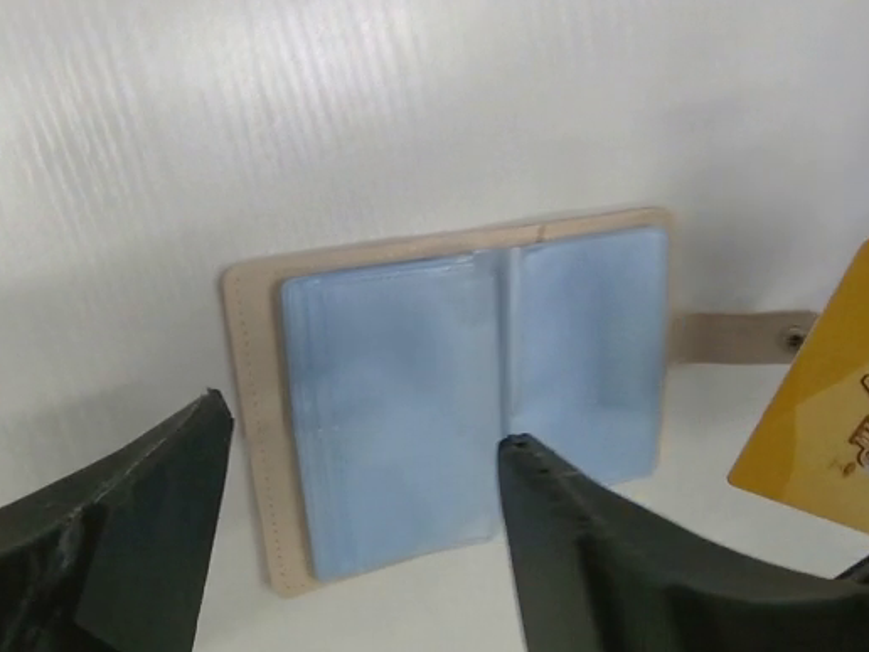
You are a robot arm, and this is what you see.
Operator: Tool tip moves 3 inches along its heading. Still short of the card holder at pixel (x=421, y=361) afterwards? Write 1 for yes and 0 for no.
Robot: 0
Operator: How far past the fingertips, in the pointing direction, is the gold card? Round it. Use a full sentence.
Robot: Counting only the direction the gripper points, the gold card is ahead of the jaw tips by 1 inch.
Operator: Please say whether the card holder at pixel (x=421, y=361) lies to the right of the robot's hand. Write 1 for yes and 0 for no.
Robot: 1
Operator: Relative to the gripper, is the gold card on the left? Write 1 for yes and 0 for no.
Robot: 0
